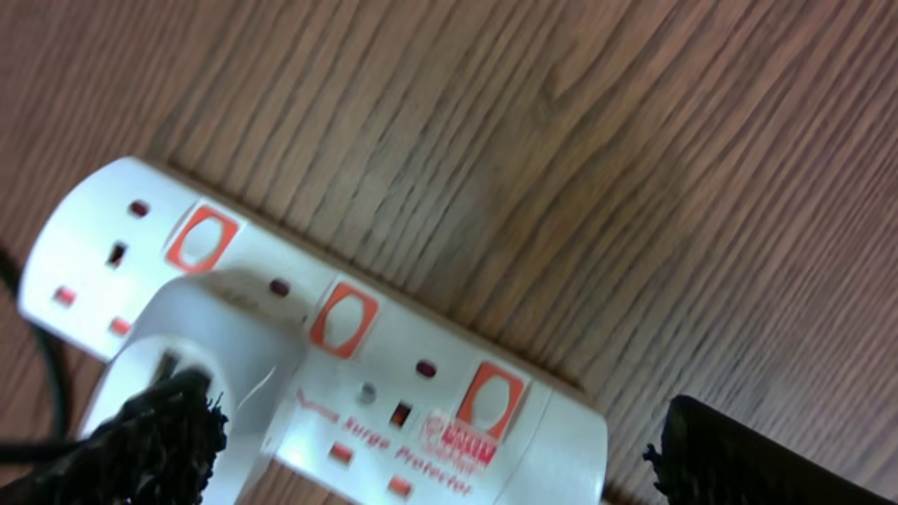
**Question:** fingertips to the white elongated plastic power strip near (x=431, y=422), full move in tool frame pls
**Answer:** 0 cm to the left; 4 cm down; 4 cm forward.

